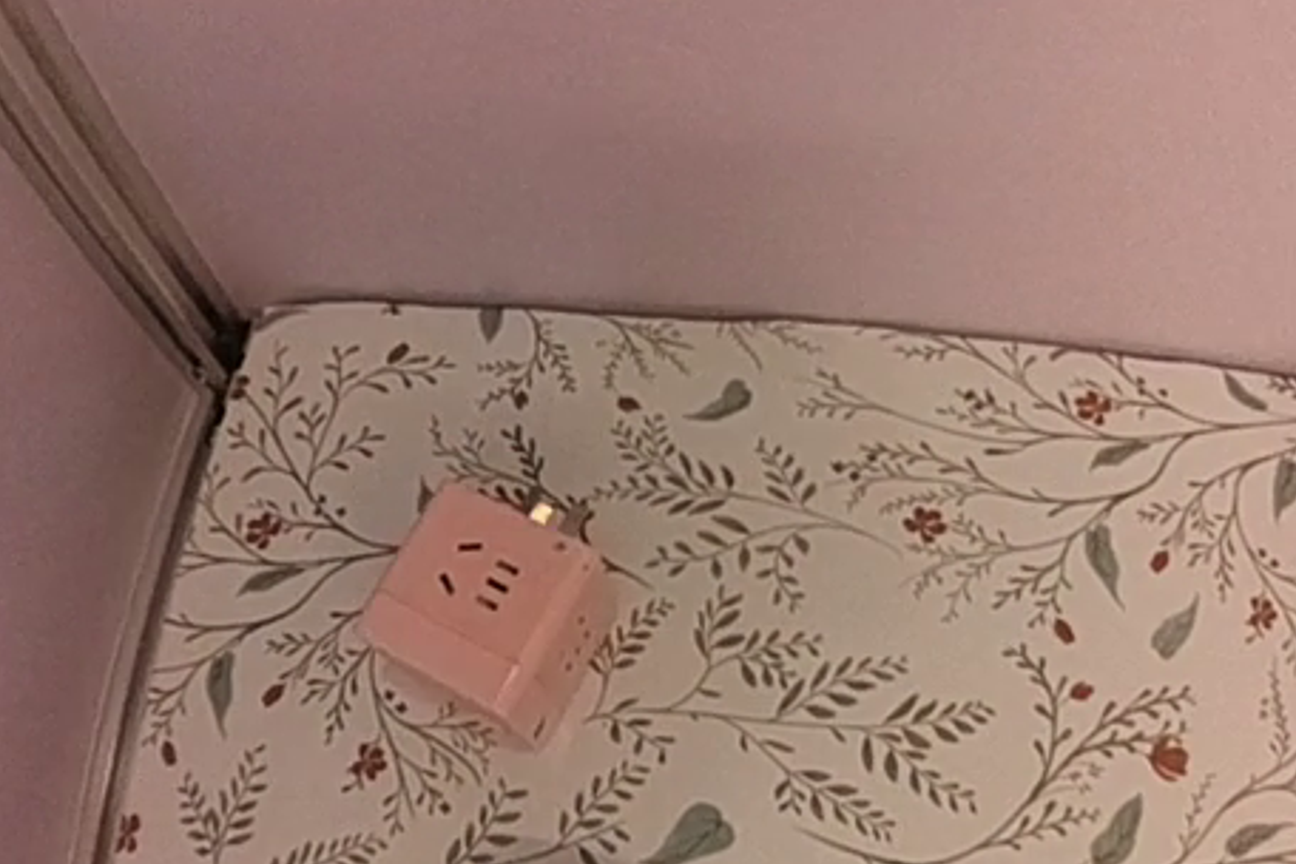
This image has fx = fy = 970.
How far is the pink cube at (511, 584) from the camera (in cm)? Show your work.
True size ~ 6.0 cm
Edges: (446, 691), (548, 524)
Apparent size = sqrt((548 - 446)**2 + (691 - 524)**2) = 196 px
Depth = focal length * true size / apparent size = 970 * 6.0 / 196 = 29.7 cm
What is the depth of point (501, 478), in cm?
36.8
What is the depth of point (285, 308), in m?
0.40
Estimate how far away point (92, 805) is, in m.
0.34
